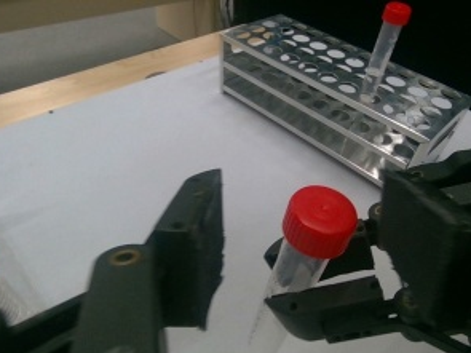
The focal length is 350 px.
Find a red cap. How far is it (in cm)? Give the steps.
Pixel: (321, 219)
Opposite edges: (286, 211), (351, 233)
Size in pixels = sqrt((351 - 286)^2 + (233 - 211)^2) = 69 px
True size: about 2.1 cm
Depth = focal length * true size / size in pixels = 350 * 2.1 / 69 = 10.7 cm
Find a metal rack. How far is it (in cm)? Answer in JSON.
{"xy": [292, 69], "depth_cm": 32.9}
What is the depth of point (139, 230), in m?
0.271
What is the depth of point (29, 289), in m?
0.227
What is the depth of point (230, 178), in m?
0.323
